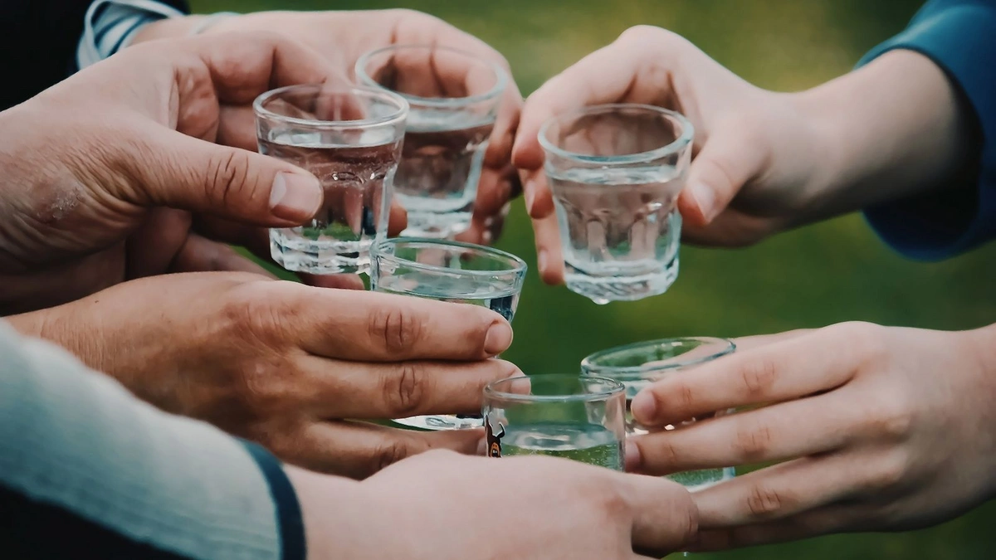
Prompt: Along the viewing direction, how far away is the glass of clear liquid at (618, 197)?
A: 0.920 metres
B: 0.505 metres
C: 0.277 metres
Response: B

